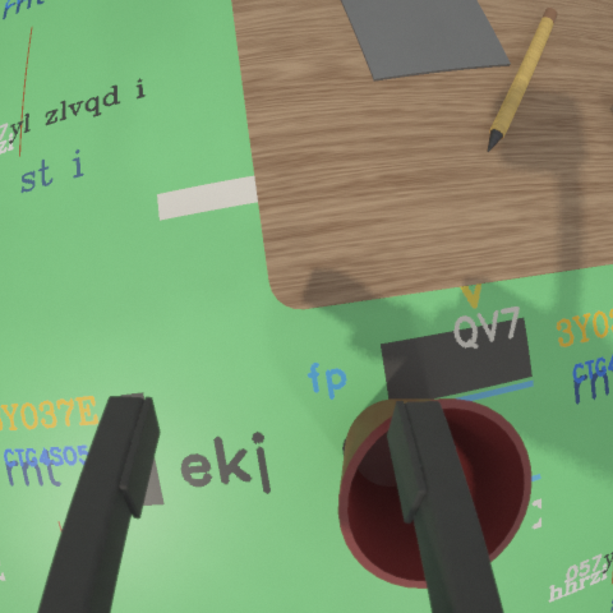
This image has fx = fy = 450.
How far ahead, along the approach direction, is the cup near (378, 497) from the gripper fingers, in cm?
3.0
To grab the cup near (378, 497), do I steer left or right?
right
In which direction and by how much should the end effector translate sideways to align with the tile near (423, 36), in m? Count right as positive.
0.085
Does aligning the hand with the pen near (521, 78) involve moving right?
yep
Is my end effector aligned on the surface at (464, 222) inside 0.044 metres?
nope
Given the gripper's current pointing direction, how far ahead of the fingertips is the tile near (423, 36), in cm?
19.3
